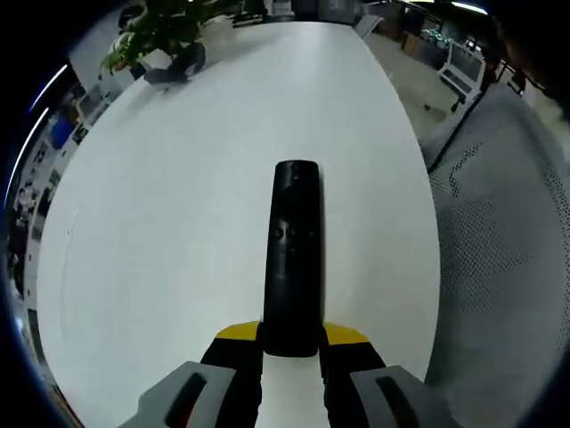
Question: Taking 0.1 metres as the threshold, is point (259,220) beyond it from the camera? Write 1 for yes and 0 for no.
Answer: 1

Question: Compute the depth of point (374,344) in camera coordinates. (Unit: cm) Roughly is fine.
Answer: 12 centimetres

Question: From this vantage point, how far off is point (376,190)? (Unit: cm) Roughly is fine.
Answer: 16 centimetres

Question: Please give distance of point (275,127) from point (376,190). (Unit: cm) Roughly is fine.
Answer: 13 centimetres

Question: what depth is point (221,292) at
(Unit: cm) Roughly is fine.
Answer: 14 centimetres

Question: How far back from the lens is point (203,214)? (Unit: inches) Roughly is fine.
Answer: 6 inches

